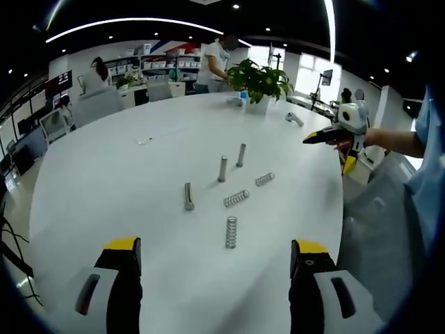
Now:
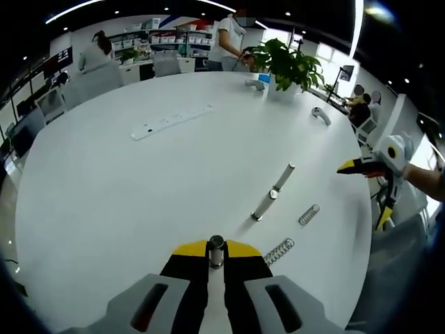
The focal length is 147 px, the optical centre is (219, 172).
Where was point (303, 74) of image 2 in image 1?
[272, 85]
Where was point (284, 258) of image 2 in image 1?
[243, 204]
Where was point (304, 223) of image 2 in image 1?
[260, 184]
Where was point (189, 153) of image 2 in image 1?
[178, 149]
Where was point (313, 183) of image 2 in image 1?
[273, 162]
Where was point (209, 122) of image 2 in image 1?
[193, 131]
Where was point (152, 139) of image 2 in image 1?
[151, 146]
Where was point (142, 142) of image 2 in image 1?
[145, 145]
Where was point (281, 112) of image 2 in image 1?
[254, 120]
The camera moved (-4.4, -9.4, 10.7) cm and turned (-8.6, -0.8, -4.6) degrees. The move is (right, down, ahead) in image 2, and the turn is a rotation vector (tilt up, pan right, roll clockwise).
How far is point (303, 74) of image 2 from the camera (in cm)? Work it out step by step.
Match in image 1: (272, 85)
Lens distortion: too large to triangulate
Estimated depth ~ 47.5 cm
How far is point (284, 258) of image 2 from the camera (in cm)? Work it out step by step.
Match in image 1: (243, 204)
Lens distortion: too large to triangulate
Estimated depth ~ 16.0 cm
